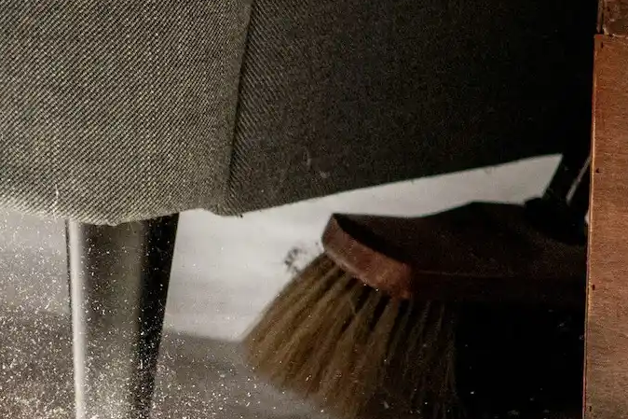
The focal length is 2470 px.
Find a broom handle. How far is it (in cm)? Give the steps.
Pixel: (566, 195)
Edges: (554, 236), (584, 134)
Size in the image = √((584 - 554)² + (236 - 134)²) = 106 px
Actual size ≈ 6.7 cm
Distance from the camera = focal length × actual size / size in the image = 2470 × 6.7 / 106 = 156.1 cm
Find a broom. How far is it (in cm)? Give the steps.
Pixel: (433, 309)
Edges: (256, 370), (584, 256)
Size in the image = √((584 - 256)² + (370 - 256)²) = 347 px
Actual size ≈ 20.9 cm
Distance from the camera = focal length × actual size / size in the image = 2470 × 20.9 / 347 = 148.8 cm
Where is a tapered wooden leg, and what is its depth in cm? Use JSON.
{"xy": [116, 352], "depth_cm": 130.2}
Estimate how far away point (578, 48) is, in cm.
146.5
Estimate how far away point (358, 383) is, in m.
1.473
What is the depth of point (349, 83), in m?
1.345
